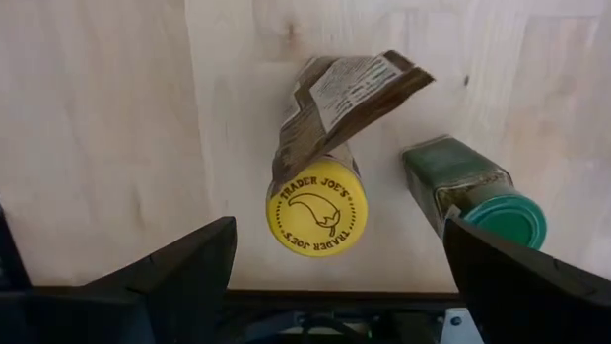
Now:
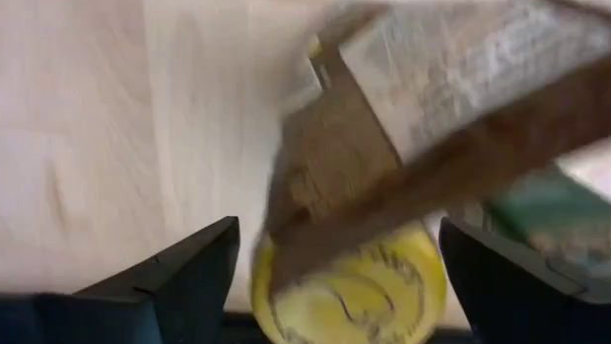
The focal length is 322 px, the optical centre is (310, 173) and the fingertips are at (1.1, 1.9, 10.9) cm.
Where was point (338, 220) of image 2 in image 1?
[301, 164]
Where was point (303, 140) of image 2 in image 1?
[287, 135]
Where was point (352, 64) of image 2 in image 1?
[314, 95]
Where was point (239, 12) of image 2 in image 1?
[254, 71]
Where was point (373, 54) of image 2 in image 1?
[323, 88]
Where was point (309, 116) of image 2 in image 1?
[290, 123]
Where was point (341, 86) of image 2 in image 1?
[306, 107]
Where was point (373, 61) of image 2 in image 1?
[322, 92]
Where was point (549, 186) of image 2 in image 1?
[444, 151]
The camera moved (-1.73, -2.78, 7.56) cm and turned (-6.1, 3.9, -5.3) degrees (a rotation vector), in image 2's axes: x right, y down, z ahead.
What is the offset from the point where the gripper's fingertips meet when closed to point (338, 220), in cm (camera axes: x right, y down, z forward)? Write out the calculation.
Match in image 1: (301, 164)
Lens distortion: small
Corrected for the turn = (301, 164) rotated by (6.1, -3.9, 5.3) degrees = (281, 128)
Disparity in y = 128 − 220 = -92 px
Pixels from centre = 128 − 173 = -45 px
Depth = (focal length × move down − pixels from centre × move ahead) / disparity = (322 × (-2.78) − (-45) × 7.56) / (-92) = (-895.16 − (-340.2)) / (-92) = -554.96 / (-92) = 6.0 cm
Right of the camera = (x − centre x) × depth / focal length = (338 − 310) × 6.0 / 322 = 0.5 cm
Down from the camera = (y − centre y) × depth / focal length = (220 − 173) × 6.0 / 322 = 0.9 cm
Offset = (right, down, depth) − fingertips = (0.5, 0.9, 6.0) − (1.1, 1.9, 10.9) = (-0.6, -1.0, -4.9) cm
Is that point where the fingertips would close? no
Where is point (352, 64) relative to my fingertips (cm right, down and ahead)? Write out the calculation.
Match in image 1: (314, 95)
Lens distortion: small
Corrected for the turn = (314, 95) rotated by (6.1, -3.9, 5.3) degrees = (301, 57)
Disparity in x = 301 − 352 = -51 px
Pixels from centre = 301 − 310 = -9 px
Depth = (focal length × move right − pixels from centre × move ahead) / disparity = (322 × (-1.73) − (-9) × 7.56) / (-51) = (-557.06 − (-68.04)) / (-51) = -489.02 / (-51) = 9.6 cm
Right of the camera = (x − centre x) × depth / focal length = (352 − 310) × 9.6 / 322 = 1.3 cm
Down from the camera = (y − centre y) × depth / focal length = (64 − 173) × 9.6 / 322 = -3.2 cm
Offset = (right, down, depth) − fingertips = (1.3, -3.2, 9.6) − (1.1, 1.9, 10.9) = (0.2, -5.1, -1.3) cm
Is that point where the fingertips would close? no
